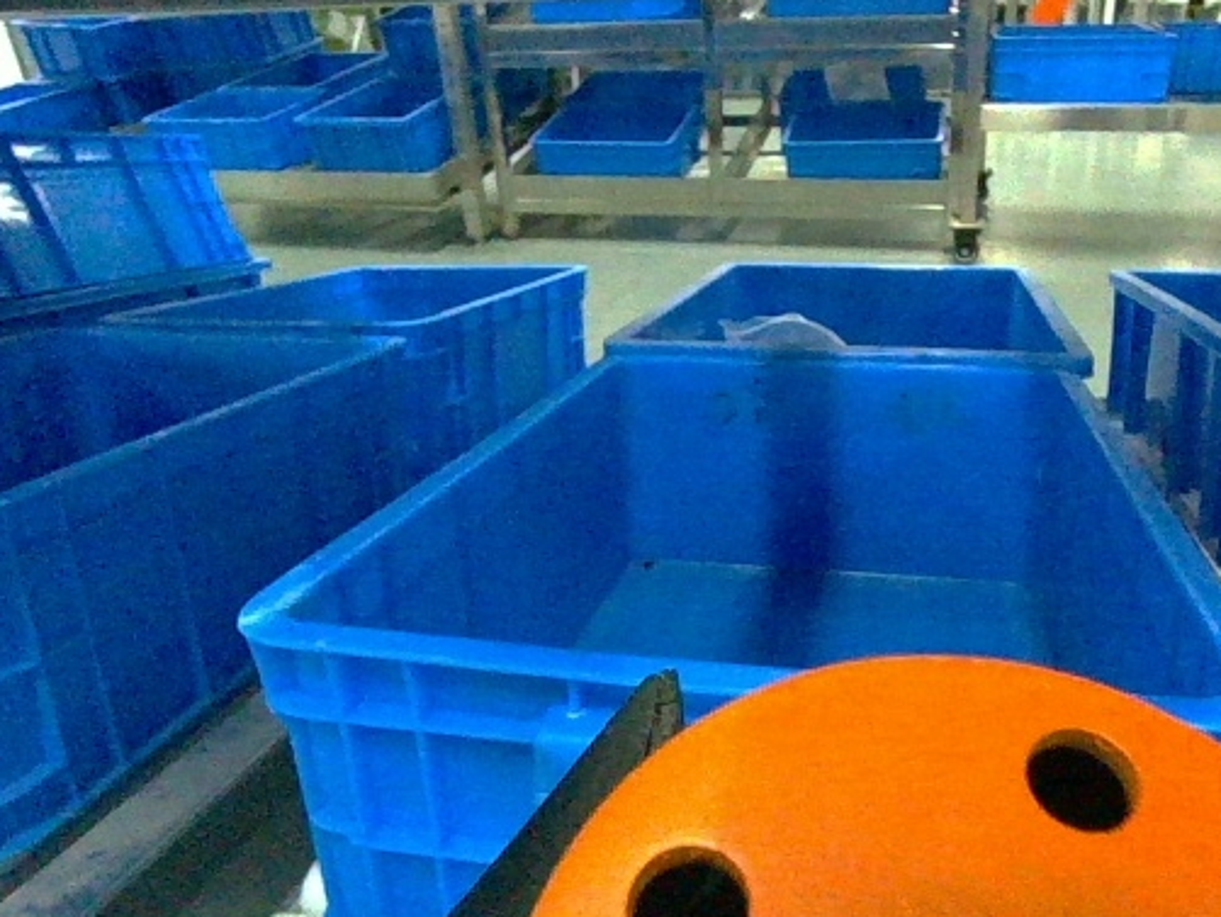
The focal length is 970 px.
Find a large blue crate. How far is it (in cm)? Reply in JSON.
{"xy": [735, 524], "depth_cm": 71.3}
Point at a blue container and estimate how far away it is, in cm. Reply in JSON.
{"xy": [152, 475], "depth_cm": 50.2}
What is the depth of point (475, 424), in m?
0.90
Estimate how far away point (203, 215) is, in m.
1.16
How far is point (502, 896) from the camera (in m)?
0.07
